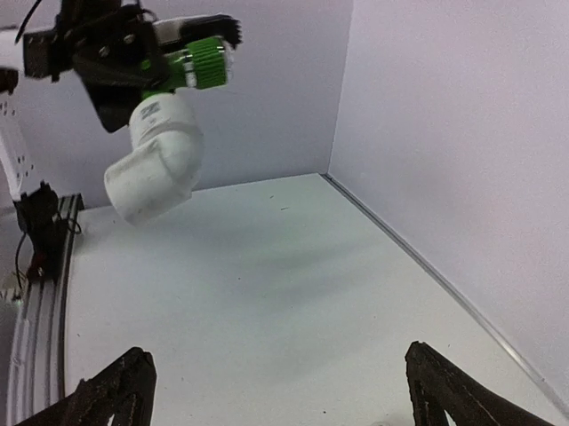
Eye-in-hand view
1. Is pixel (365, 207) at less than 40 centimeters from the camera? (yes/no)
no
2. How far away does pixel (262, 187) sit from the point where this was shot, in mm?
840 millimeters
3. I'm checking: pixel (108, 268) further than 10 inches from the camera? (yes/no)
yes
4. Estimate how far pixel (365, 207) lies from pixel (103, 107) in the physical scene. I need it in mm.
717 millimeters
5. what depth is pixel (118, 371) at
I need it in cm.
7.3 centimeters
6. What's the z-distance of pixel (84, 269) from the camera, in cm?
51.7 centimeters
